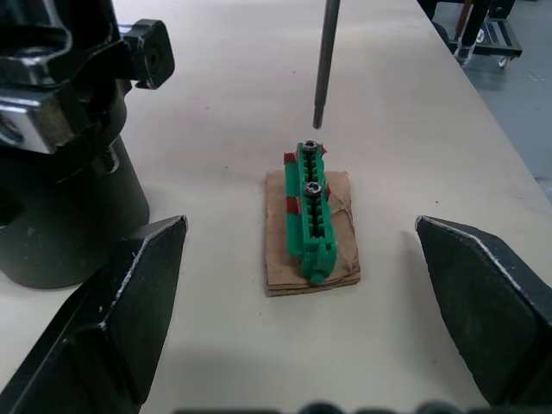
**What's the z-distance of the green screw holder @ [311, 236] from the camera? (Unit: centimeters) Round it. Reply in plain English.**
Looks like 9cm.

**How far away does the small screw @ [313, 189] sit from the point where this was shot? (Unit: centimeters) Round it. Reply in plain English.**
Around 10cm.

